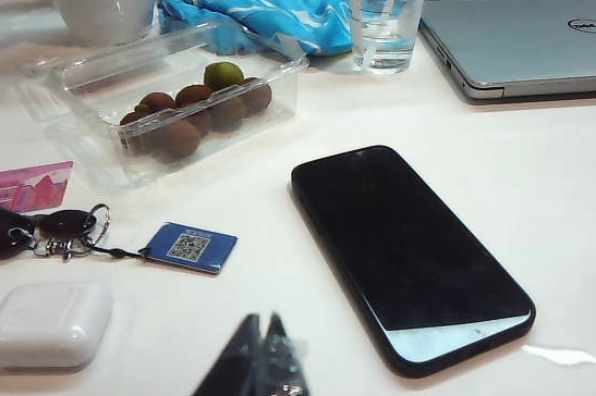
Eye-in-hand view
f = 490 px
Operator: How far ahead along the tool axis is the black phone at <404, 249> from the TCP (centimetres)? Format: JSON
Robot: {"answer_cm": 15.2}
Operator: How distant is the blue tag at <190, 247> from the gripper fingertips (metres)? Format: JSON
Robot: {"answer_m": 0.212}
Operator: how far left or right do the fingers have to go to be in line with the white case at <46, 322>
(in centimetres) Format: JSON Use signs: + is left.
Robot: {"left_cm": 11.8}
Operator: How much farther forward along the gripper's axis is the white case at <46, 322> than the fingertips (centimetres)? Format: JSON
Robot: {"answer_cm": 9.8}
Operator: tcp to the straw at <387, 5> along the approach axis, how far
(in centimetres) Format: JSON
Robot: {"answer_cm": 38.4}
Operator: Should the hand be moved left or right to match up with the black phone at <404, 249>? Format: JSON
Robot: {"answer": "right"}
